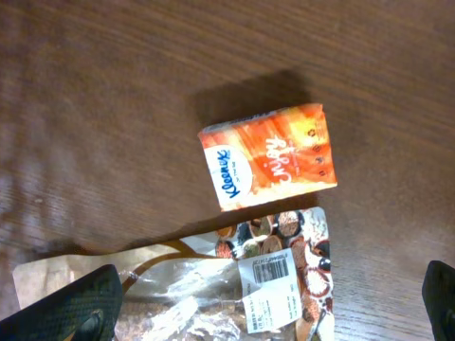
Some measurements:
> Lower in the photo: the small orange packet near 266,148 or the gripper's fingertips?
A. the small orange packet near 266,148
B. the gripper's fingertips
B
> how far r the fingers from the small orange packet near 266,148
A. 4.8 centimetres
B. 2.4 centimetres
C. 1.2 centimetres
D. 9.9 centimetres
D
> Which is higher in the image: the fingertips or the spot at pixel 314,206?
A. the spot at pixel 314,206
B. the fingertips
A
